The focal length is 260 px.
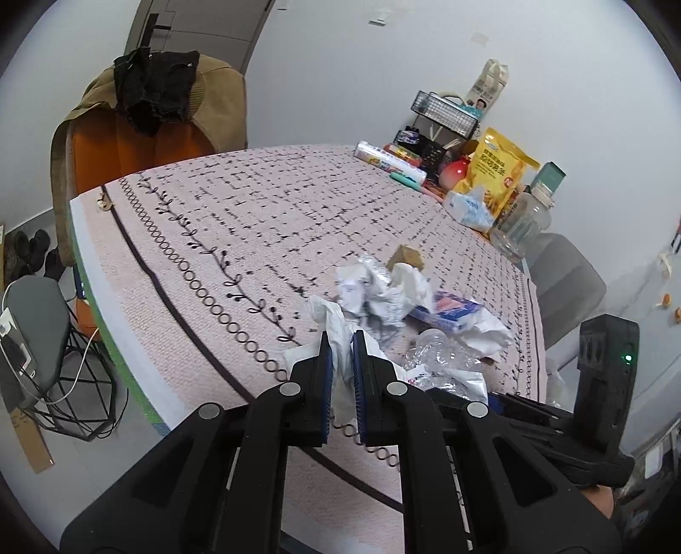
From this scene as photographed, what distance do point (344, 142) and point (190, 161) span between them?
3.353ft

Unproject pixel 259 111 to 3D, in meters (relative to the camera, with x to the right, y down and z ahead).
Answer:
(-0.516, -1.040, 1.393)

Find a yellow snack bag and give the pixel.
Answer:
(498,171)

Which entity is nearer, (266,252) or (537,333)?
(266,252)

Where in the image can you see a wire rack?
[447,113]

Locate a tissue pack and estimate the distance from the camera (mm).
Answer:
(468,207), 576 mm

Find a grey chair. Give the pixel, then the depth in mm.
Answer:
(562,290), 696 mm

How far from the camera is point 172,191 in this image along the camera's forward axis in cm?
27.7

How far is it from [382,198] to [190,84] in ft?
1.878

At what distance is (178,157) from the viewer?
560 millimetres

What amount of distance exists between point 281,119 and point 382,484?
1.648 metres

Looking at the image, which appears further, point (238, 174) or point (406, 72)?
point (406, 72)

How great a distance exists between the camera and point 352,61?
0.990m

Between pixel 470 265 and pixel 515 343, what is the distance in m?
0.177

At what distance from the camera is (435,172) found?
866 mm

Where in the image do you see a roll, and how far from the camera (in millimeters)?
(390,162), 636 millimeters

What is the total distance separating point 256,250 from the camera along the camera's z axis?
265mm

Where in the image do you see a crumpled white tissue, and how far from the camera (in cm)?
[336,337], 11.8 cm

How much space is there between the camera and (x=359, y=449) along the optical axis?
159 millimetres

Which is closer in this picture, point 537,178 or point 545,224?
point 545,224

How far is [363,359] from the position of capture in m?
0.096

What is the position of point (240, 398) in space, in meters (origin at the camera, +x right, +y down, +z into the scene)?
(-0.068, 0.086, 0.155)

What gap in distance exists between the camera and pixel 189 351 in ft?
0.530
